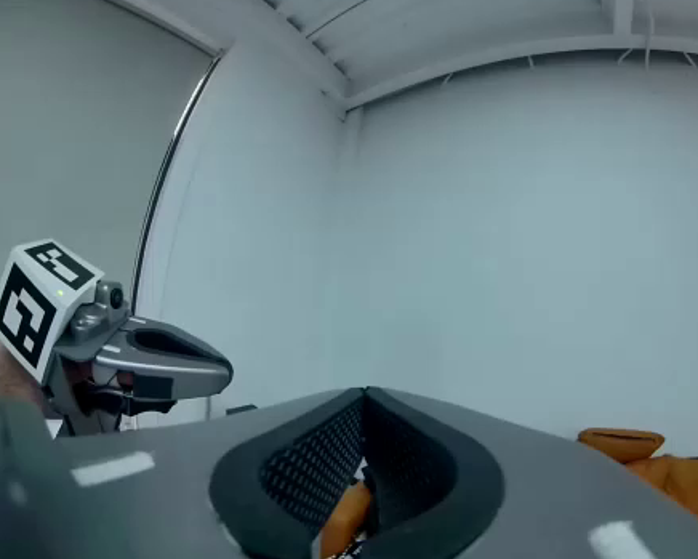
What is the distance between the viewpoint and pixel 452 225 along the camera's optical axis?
3.992ft

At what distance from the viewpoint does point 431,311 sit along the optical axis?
4.022 feet

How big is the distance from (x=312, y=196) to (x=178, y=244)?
35.34 inches

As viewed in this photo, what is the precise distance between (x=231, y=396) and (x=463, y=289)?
1.366 m

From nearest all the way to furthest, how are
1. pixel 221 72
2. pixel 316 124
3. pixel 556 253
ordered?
pixel 556 253, pixel 221 72, pixel 316 124

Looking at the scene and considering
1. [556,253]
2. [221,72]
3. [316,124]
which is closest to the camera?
[556,253]

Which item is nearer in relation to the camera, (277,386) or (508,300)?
(508,300)

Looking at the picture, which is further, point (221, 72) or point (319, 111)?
point (319, 111)

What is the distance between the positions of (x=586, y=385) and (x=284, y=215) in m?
1.793

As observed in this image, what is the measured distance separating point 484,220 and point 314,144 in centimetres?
124.7

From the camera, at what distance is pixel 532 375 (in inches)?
33.72

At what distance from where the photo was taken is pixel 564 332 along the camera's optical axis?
31.44 inches

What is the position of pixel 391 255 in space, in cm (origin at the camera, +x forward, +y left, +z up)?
(143.6, -25.5, 14.6)

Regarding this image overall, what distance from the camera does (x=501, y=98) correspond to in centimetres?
108.3

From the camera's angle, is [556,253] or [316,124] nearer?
[556,253]

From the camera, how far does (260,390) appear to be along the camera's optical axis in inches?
52.40

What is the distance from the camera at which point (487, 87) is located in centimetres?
114.5

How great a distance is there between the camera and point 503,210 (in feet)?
3.438

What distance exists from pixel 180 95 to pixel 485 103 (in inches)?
71.00

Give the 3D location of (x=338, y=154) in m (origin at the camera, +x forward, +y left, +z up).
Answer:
(1.766, 0.092, 0.971)

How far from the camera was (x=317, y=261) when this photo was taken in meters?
1.649

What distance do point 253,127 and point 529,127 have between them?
1.565 metres

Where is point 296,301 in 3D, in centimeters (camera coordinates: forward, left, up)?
(153.2, 33.2, -14.3)
